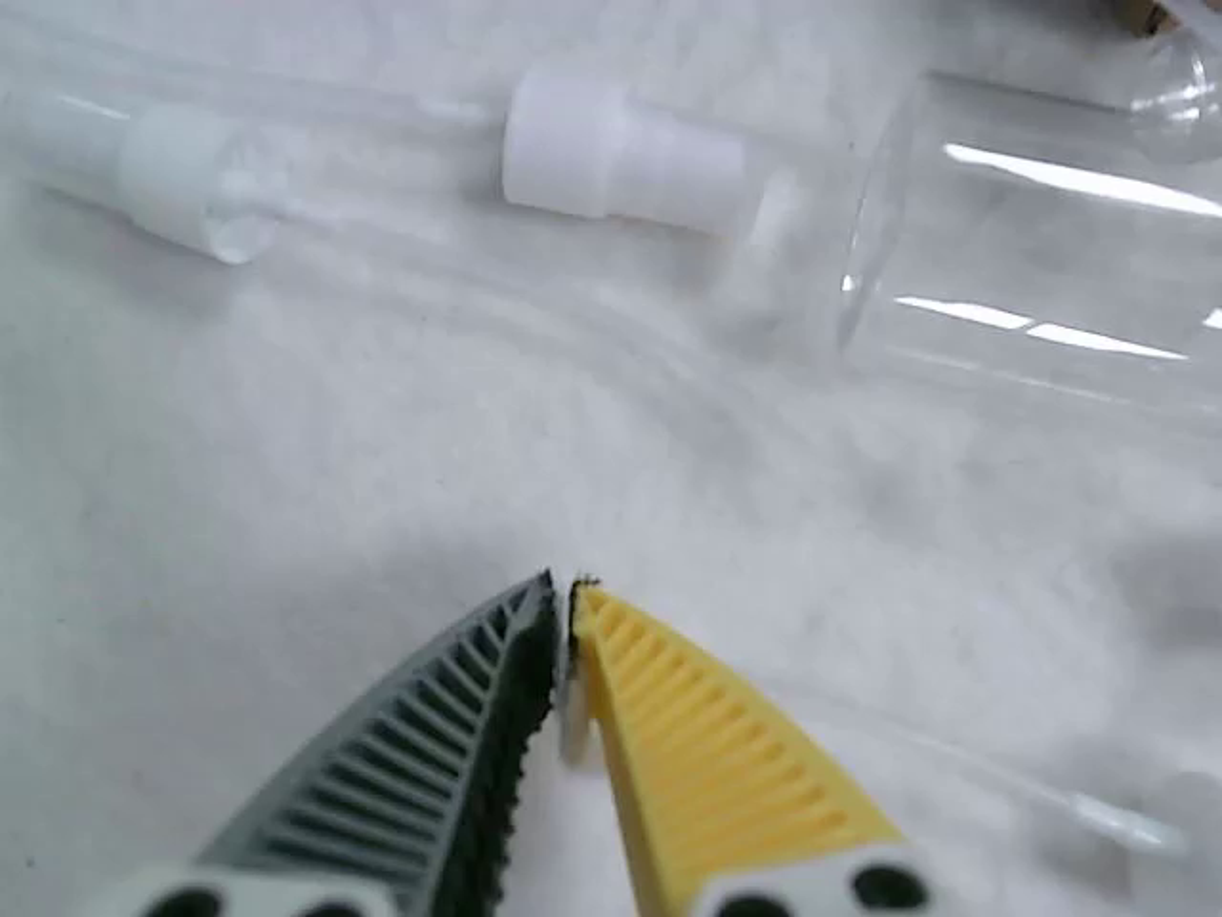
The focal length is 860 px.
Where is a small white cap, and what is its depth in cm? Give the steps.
Location: (592, 151)
Endpoints: (506, 128), (762, 181)
Apparent size = √((762 − 506)² + (181 − 128)²) = 261 px
True size ≈ 4.7 cm
Distance = focal length × true size / apparent size = 860 × 4.7 / 261 = 15.5 cm
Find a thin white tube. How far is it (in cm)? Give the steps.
Location: (86, 56)
Endpoints: (49, 43), (481, 131)
Apparent size = √((481 − 49)² + (131 − 43)²) = 441 px
True size ≈ 8.6 cm
Distance = focal length × true size / apparent size = 860 × 8.6 / 441 = 16.8 cm
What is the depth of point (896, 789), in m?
0.15
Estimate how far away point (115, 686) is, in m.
0.15
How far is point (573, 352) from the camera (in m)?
0.16
